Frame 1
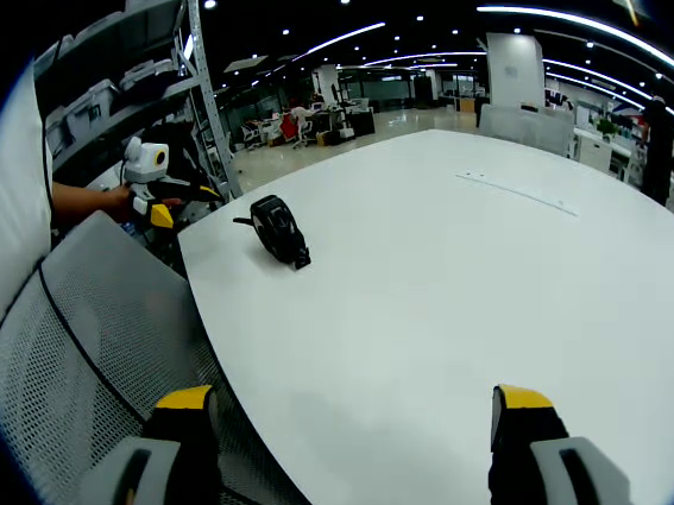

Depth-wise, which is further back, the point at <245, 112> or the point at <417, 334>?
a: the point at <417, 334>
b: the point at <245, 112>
b

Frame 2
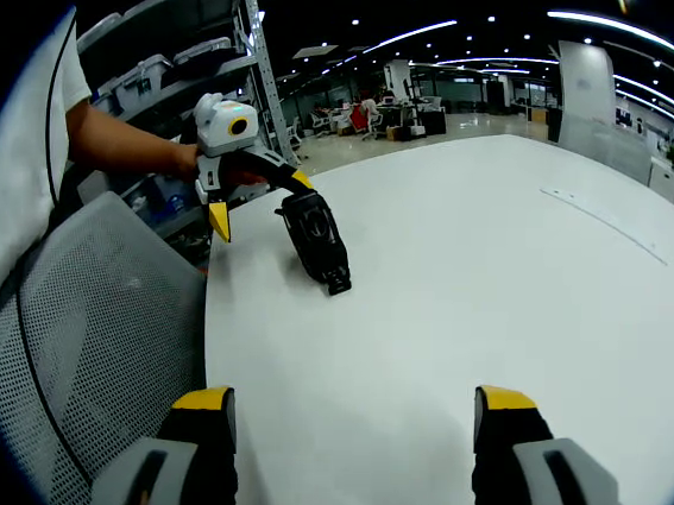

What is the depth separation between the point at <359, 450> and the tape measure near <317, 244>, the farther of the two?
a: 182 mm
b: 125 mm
b

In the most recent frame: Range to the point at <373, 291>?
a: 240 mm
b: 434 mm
a

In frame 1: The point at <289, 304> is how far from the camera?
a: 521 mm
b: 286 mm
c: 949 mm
b

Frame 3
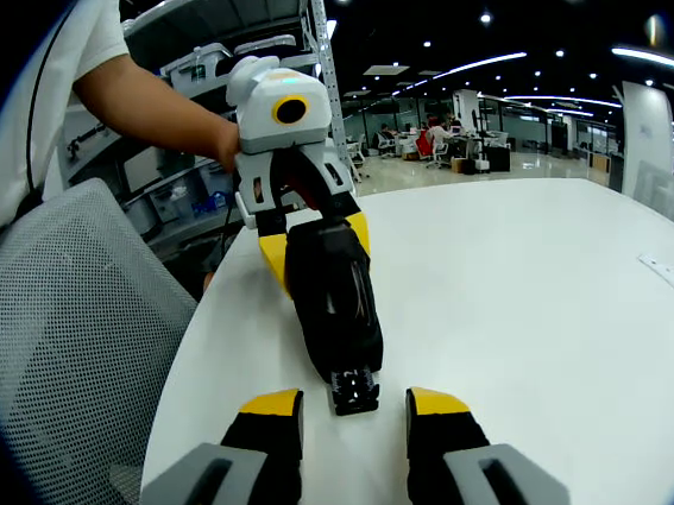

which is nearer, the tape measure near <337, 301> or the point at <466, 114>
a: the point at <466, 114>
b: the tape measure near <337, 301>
b

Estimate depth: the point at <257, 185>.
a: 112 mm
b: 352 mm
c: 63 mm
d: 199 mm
d

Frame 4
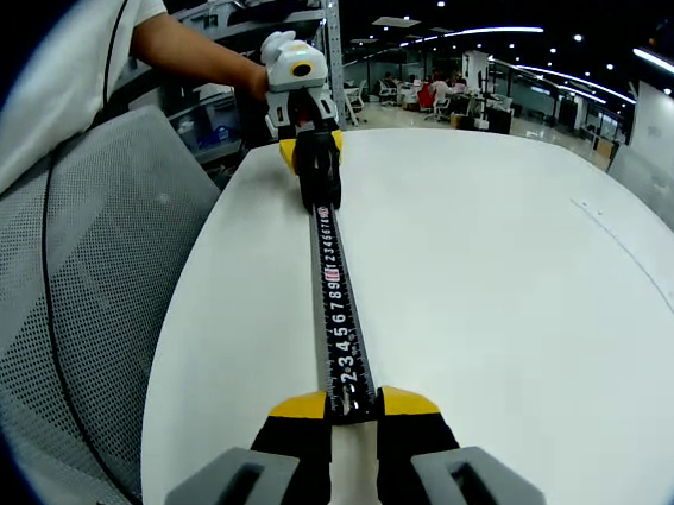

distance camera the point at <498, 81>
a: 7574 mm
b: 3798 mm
b

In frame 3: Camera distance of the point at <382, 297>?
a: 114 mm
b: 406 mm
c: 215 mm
c

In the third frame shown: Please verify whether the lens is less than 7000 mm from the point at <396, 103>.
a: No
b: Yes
b

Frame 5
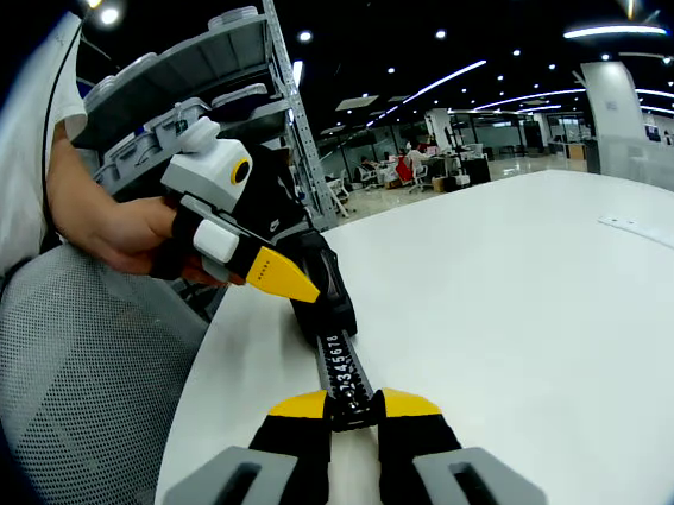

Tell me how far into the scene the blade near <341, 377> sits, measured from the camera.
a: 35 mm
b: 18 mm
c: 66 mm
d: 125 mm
d

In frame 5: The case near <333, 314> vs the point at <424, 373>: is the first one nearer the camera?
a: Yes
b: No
b

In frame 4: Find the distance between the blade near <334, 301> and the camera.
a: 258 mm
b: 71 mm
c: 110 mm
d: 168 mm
d

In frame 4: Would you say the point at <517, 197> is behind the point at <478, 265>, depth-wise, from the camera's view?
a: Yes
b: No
a

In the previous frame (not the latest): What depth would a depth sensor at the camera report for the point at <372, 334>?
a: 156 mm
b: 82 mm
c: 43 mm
a

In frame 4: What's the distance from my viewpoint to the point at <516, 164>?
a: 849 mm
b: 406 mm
b

